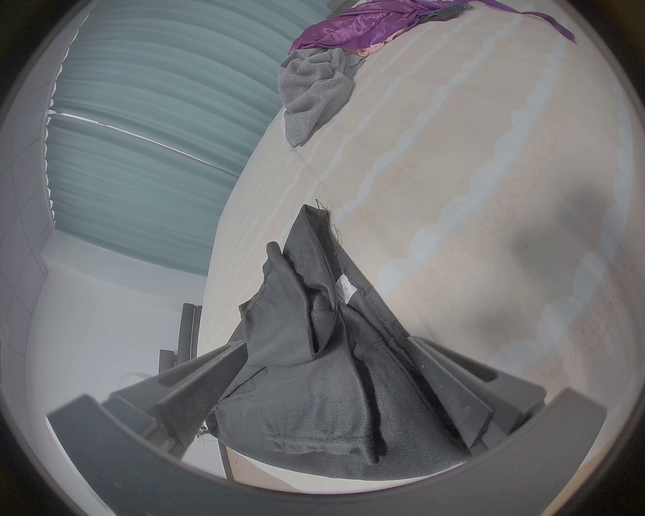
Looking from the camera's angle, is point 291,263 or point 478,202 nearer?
point 478,202

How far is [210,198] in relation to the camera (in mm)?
1484

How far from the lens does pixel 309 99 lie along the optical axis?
0.704ft

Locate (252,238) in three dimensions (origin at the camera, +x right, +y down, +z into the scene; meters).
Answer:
(-0.151, -0.043, 0.359)

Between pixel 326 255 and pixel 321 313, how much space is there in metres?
0.048

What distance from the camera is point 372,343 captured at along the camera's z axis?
9.4 centimetres

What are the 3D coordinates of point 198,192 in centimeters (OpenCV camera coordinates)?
(-118.9, -63.4, 139.7)

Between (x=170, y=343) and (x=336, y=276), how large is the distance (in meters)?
2.554

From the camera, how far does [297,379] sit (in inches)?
5.02

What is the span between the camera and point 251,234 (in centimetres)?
37.4

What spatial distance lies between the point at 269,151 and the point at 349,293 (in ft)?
1.996

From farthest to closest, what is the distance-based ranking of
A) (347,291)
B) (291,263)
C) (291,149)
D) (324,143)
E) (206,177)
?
(206,177) → (291,149) → (324,143) → (291,263) → (347,291)

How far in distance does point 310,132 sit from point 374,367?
0.342 m

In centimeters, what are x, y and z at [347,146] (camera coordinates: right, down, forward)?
(3.0, -13.1, 18.1)

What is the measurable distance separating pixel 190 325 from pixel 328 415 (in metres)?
2.419

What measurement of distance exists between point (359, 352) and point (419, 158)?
5.57 inches

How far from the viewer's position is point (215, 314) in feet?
1.609

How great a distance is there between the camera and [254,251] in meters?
0.322

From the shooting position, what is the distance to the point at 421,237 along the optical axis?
0.321ft

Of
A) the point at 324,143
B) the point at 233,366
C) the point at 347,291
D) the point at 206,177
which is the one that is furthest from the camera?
the point at 206,177

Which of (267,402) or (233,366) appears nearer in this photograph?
(233,366)

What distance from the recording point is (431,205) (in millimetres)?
97

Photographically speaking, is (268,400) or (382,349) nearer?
(382,349)
